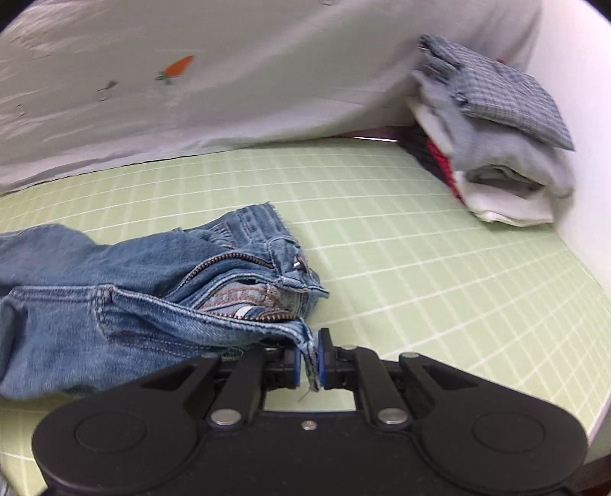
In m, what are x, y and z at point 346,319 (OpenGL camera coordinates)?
(0.034, -0.053, -0.272)

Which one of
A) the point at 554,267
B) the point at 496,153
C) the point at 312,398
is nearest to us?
the point at 312,398

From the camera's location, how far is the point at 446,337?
271mm

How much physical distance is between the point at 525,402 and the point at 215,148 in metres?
0.523

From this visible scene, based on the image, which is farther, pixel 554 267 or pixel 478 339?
pixel 554 267

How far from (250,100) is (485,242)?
1.512ft

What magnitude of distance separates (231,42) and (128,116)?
0.221m

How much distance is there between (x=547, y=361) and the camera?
25.8 centimetres

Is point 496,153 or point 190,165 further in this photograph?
point 190,165

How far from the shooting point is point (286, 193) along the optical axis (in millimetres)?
397

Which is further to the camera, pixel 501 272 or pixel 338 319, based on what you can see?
pixel 501 272

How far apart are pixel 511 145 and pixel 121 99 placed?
0.633m

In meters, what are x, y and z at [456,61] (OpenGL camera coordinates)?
(0.216, 0.303, -0.300)

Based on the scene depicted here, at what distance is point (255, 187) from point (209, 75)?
221mm

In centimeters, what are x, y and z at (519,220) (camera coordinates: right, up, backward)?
(38.4, 8.2, -41.8)

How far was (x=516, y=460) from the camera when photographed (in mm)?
34

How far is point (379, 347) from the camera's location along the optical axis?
0.255 meters

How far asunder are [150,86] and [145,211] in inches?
9.31

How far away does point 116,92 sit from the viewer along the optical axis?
0.333 metres

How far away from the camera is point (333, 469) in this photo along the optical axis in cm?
4.2

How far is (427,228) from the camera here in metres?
0.393

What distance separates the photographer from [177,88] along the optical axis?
14.76 inches

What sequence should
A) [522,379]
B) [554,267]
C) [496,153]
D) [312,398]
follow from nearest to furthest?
[312,398], [522,379], [496,153], [554,267]
